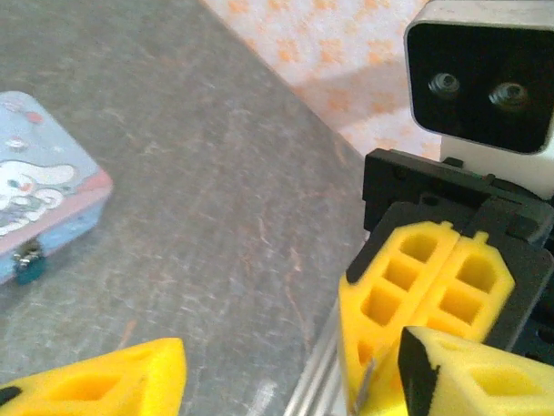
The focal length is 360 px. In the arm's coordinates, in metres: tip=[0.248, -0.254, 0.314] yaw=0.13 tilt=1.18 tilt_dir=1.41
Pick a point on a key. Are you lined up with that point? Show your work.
Key: at (364, 394)
Where the gripper would land, going straight down: below the picture
Gap right in the picture: about 0.022 m
Gap up in the picture: about -0.011 m, after correcting for the viewing angle (in raw pixels, the point is above the landing spot)
Picture right, in the arm's axes = (cos(yaw), sin(yaw)) = (cos(0.13), sin(0.13)) = (0.992, 0.130)
Picture up, in the arm's axes = (-sin(yaw), cos(yaw)) = (-0.130, 0.992)
Move = gap right * picture right + gap up * picture up = 0.022 * (0.992, 0.130) + (-0.011) * (-0.130, 0.992) = (0.023, -0.008) m
New position = tip + move = (0.248, -0.254) + (0.023, -0.008) = (0.271, -0.262) m
Distance to move = sqrt(0.023^2 + (-0.008)^2) = 0.024 m
Lined up (within 0.02 m)? 0.024 >= 0.02, so no
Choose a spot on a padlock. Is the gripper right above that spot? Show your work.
Padlock: at (27, 264)
Where the gripper would land, going straight down: below the picture
Gap right in the picture: about -0.094 m
Gap up in the picture: about 0.117 m
Picture right, in the arm's axes = (cos(yaw), sin(yaw)) = (cos(0.13), sin(0.13)) = (0.992, 0.130)
Picture up, in the arm's axes = (-sin(yaw), cos(yaw)) = (-0.130, 0.992)
Move = gap right * picture right + gap up * picture up = -0.094 * (0.992, 0.130) + 0.117 * (-0.130, 0.992) = (-0.108, 0.104) m
New position = tip + move = (0.248, -0.254) + (-0.108, 0.104) = (0.140, -0.150) m
Distance to move = sqrt((-0.108)^2 + 0.104^2) = 0.150 m
Lined up (within 0.02 m)? 0.150 >= 0.02, so no
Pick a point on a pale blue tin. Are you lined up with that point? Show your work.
Pale blue tin: at (36, 198)
Where the gripper would land, going straight down: below the picture
Gap right in the picture: about -0.103 m
Gap up in the picture: about 0.156 m
Picture right, in the arm's axes = (cos(yaw), sin(yaw)) = (cos(0.13), sin(0.13)) = (0.992, 0.130)
Picture up, in the arm's axes = (-sin(yaw), cos(yaw)) = (-0.130, 0.992)
Move = gap right * picture right + gap up * picture up = -0.103 * (0.992, 0.130) + 0.156 * (-0.130, 0.992) = (-0.122, 0.141) m
New position = tip + move = (0.248, -0.254) + (-0.122, 0.141) = (0.126, -0.113) m
Distance to move = sqrt((-0.122)^2 + 0.141^2) = 0.186 m
Lined up (within 0.02 m)? 0.186 >= 0.02, so no
